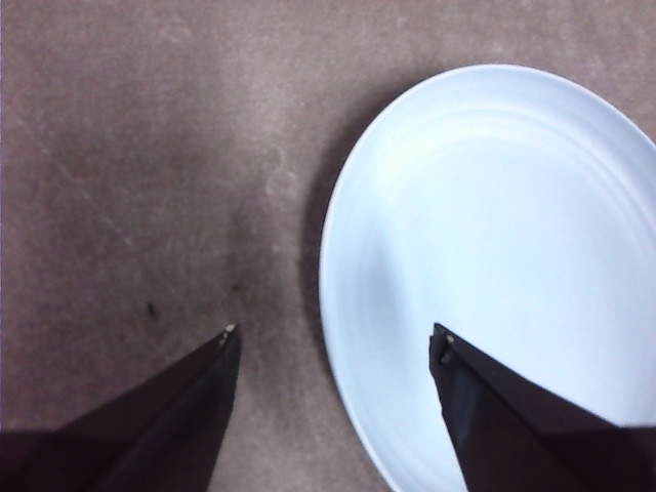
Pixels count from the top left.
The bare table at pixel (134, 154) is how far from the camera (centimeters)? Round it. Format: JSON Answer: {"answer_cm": 18}
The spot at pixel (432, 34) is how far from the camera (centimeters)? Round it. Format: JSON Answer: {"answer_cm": 25}
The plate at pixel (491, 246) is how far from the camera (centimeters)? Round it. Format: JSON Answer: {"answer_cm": 22}
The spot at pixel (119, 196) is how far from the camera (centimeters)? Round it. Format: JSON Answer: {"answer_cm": 17}
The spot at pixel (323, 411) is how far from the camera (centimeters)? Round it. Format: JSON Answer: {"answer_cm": 18}
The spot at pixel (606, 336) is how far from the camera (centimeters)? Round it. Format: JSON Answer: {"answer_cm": 22}
